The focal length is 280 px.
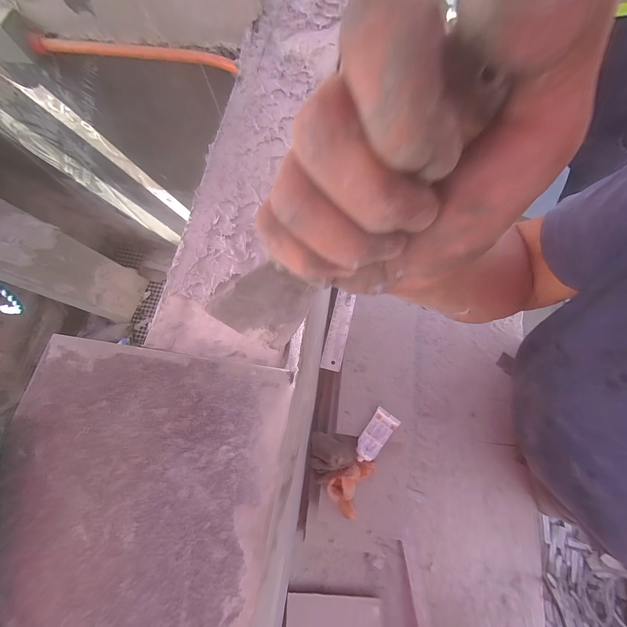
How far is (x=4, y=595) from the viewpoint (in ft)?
0.608

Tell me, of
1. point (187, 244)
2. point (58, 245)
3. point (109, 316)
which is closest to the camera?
point (187, 244)

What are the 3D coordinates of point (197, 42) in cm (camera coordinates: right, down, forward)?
(-24.3, -56.7, 58.4)

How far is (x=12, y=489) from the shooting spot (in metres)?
0.205

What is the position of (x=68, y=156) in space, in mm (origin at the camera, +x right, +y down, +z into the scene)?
(-882, -564, 1006)

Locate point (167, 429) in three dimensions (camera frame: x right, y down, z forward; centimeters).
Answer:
(-11.2, 8.9, 21.3)

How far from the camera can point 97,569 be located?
0.187 m

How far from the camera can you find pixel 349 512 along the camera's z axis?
18.44 inches

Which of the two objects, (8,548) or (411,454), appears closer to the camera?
(8,548)

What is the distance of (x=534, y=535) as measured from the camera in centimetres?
52.2

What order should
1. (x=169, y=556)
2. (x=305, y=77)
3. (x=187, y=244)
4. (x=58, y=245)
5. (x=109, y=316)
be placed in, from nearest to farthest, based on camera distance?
(x=169, y=556), (x=187, y=244), (x=305, y=77), (x=58, y=245), (x=109, y=316)

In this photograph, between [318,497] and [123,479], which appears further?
[318,497]

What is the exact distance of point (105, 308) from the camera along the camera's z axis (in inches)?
53.26

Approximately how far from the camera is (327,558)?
51.3 centimetres

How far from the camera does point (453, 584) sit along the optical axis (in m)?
0.507

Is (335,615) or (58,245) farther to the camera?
(58,245)

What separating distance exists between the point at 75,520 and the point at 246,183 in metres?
0.326

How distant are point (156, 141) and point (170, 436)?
0.973 metres

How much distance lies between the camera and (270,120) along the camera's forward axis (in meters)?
0.341

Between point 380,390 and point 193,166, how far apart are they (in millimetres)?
922

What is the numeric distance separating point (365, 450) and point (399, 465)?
0.076 meters

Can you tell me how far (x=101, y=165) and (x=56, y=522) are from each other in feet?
4.089

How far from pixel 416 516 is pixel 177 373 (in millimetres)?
552
